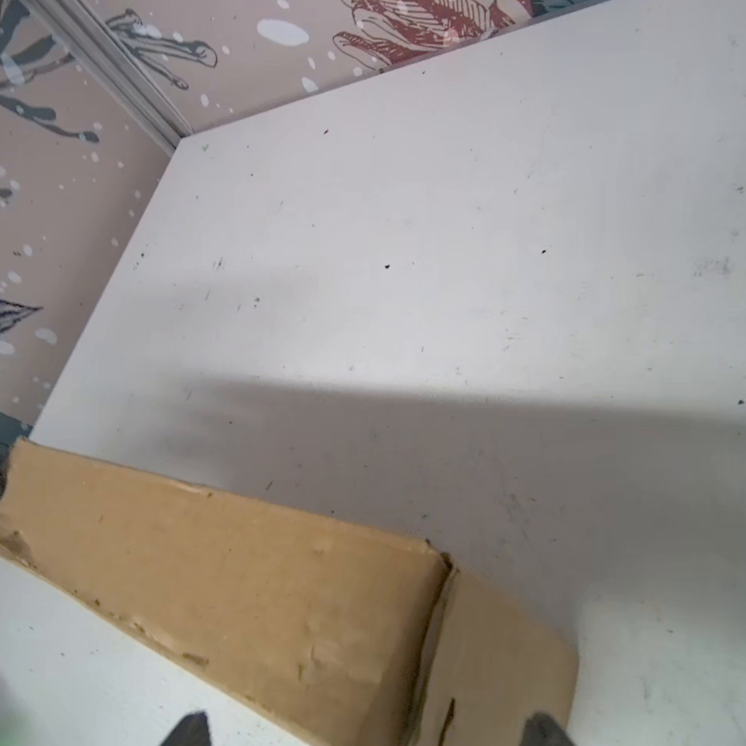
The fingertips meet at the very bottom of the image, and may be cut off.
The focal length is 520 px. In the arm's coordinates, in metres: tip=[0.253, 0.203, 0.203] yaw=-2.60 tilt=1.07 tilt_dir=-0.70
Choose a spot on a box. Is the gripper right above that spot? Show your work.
Box: pixel (324, 617)
Going straight down, the gripper lands at: (438, 742)
Error right in the image: about -0.026 m
Error up in the image: about 0.027 m
Image right, in the arm's axes = (cos(yaw), sin(yaw)) = (cos(-2.60), sin(-2.60)) = (-0.857, -0.516)
Image up, in the arm's axes = (-sin(yaw), cos(yaw)) = (0.516, -0.857)
Move = error right * image right + error up * image up = -0.026 * (-0.857, -0.516) + 0.027 * (0.516, -0.857) = (0.036, -0.010) m
Goal = tip + move = (0.253, 0.203) + (0.036, -0.010) = (0.289, 0.193) m
Length of the move = sqrt(0.036^2 + (-0.010)^2) = 0.037 m
Lined up (within 0.02 m)? 0.037 >= 0.02, so no
